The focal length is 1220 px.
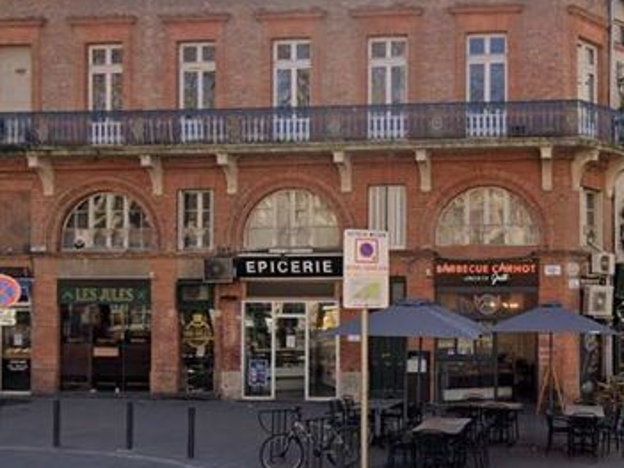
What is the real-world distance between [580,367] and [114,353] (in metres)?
11.2

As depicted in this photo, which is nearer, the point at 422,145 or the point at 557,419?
the point at 557,419

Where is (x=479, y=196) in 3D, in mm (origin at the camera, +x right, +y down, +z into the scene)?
(3952, -882, 28694)

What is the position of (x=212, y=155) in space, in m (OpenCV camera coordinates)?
(-2.38, -1.87, 29.21)

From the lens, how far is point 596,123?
28220mm

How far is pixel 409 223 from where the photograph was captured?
28.7 meters

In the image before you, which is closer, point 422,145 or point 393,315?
point 393,315

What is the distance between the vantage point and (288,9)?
96.0ft

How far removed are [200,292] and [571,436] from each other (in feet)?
39.7

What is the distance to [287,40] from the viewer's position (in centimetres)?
2956

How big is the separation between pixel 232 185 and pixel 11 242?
5.89 m

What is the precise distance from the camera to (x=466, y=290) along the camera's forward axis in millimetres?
28446

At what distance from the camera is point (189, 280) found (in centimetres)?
2949

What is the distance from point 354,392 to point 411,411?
25.2 ft

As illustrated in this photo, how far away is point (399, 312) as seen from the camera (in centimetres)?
1961

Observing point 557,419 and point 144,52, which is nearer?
point 557,419

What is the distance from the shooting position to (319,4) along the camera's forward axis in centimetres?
2922

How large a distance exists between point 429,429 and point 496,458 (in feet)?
9.69

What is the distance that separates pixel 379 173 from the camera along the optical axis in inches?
1135

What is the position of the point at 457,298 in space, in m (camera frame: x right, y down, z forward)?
(3.41, 1.50, 28.46)

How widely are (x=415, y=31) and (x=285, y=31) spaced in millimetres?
3158
